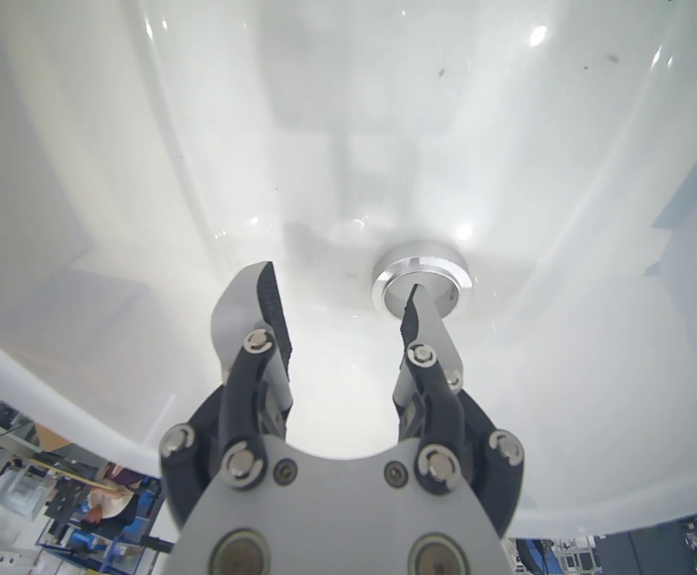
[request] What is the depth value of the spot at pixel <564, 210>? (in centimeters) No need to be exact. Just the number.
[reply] 10
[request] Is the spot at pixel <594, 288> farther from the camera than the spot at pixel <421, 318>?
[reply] yes
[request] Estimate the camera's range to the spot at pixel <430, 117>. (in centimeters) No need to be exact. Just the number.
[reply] 9
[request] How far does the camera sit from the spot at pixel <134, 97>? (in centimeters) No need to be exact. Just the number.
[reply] 10
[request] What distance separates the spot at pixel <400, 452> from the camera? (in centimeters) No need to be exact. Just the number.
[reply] 6
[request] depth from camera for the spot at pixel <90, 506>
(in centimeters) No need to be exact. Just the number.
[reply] 268
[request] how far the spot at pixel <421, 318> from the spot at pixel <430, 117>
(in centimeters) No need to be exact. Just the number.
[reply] 7
